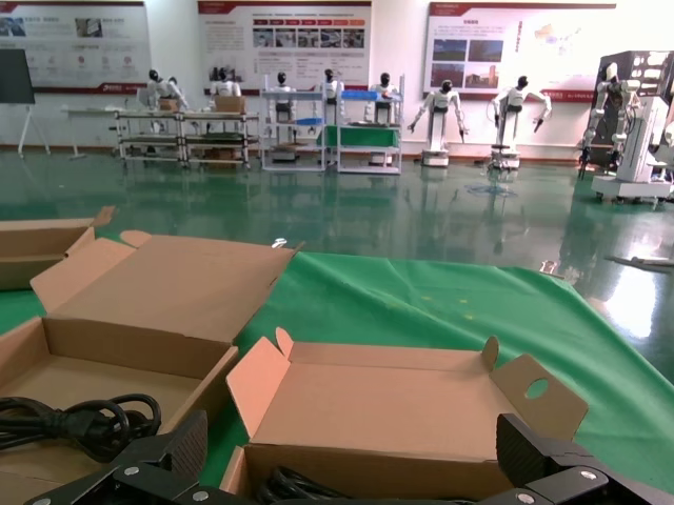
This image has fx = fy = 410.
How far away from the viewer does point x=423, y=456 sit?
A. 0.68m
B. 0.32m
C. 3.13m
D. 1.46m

B

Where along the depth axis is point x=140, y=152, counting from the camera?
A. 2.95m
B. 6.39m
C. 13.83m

B

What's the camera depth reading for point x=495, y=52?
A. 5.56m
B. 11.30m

A

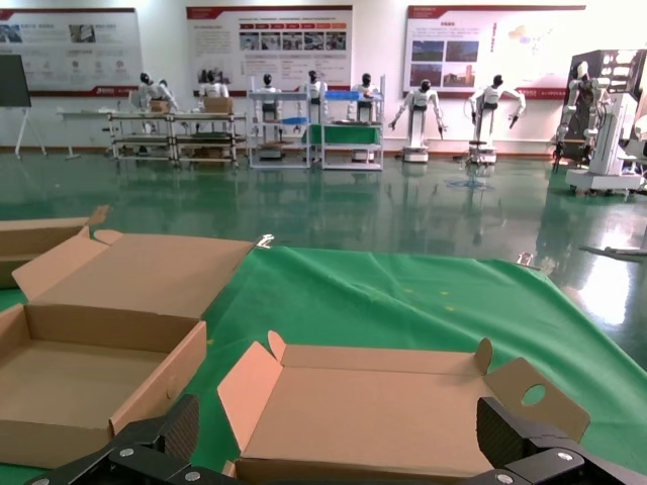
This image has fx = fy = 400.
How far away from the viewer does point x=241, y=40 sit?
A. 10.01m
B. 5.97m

B

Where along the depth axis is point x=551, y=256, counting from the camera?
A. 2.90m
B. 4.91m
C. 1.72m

A

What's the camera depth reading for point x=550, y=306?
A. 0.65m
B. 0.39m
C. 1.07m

A

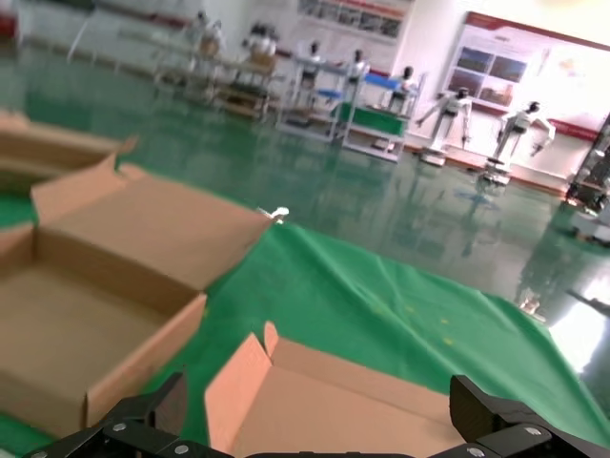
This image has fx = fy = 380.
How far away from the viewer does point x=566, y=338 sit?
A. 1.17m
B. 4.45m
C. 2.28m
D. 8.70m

C

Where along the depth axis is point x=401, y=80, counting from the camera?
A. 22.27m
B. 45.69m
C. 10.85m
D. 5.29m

D

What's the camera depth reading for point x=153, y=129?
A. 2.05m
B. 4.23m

B

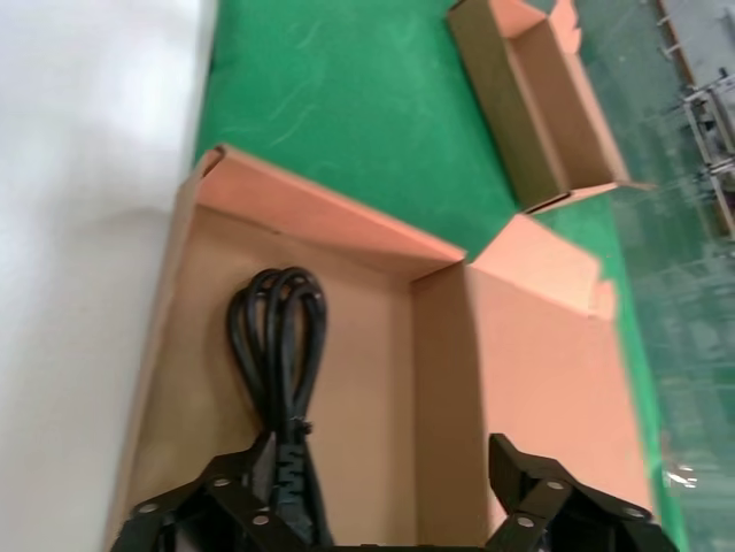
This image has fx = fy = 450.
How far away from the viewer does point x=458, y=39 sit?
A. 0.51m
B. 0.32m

A

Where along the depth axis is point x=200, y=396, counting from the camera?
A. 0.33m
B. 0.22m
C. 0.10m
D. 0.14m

B

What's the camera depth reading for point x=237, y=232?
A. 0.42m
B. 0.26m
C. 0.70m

B

